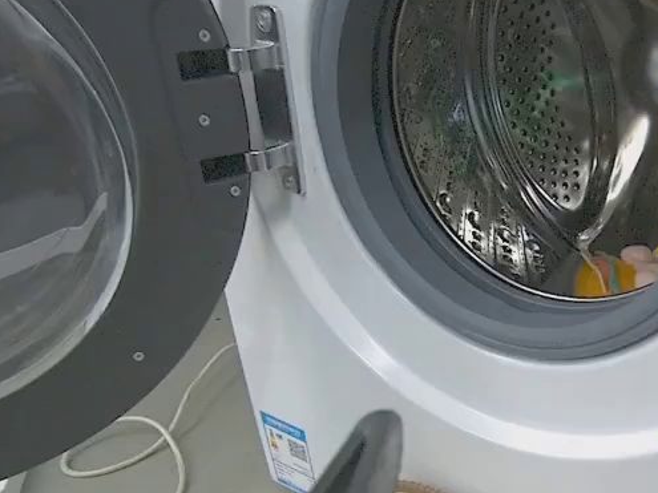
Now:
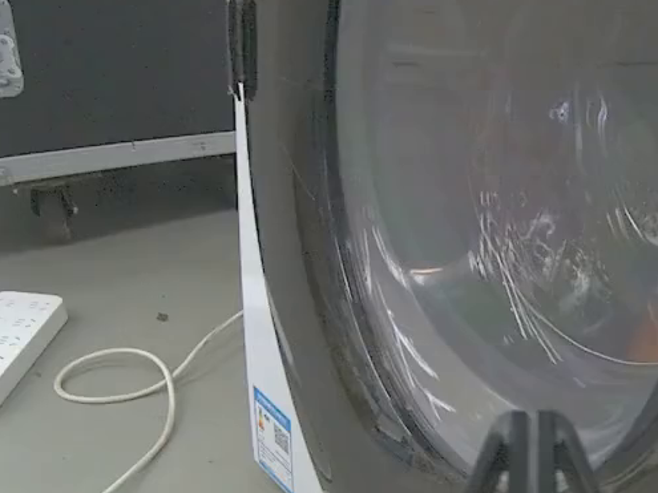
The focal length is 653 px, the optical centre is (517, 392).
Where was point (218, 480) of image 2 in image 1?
out of view
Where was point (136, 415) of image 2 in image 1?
[148, 473]
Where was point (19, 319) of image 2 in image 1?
hidden
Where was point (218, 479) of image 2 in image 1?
out of view
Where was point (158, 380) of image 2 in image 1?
[158, 438]
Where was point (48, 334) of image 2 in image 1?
hidden
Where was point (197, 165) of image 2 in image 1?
hidden
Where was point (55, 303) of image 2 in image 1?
hidden
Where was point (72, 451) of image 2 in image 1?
out of view
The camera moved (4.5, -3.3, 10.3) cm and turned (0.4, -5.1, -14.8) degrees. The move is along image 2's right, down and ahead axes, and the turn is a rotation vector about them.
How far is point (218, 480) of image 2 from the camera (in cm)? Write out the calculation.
Match in image 1: out of view, so can't triangulate
Estimated depth ≈ 74.1 cm
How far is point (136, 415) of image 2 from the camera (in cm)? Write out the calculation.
Match in image 1: (148, 473)
Lens distortion: small
Without the rotation = (148, 473) rotated by (-0.4, 5.1, 14.8) degrees = (212, 388)
Parallax in x = 212 − 136 = 76 px
Pixels from centre = 212 − 517 = -305 px
Depth = (focal length × move right − pixels from centre × move ahead) / parallax = (653 × 4.5 − (-305) × 10.3) / 76 = (2938.5 − (-3141.5)) / 76 = 6080 / 76 = 80.0 cm
